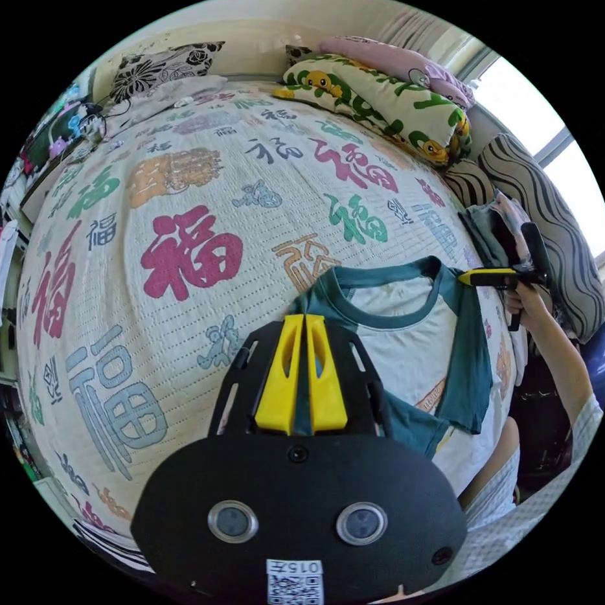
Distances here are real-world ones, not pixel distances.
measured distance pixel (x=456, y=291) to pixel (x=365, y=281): 26.5 cm
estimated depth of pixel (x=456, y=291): 32.7 cm
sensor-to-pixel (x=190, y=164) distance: 28.4 cm
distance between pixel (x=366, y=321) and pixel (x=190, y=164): 47.0 cm
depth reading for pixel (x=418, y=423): 21.9 cm
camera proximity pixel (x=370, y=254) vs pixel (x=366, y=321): Pixel (x=366, y=321)
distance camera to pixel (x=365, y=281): 26.7 cm
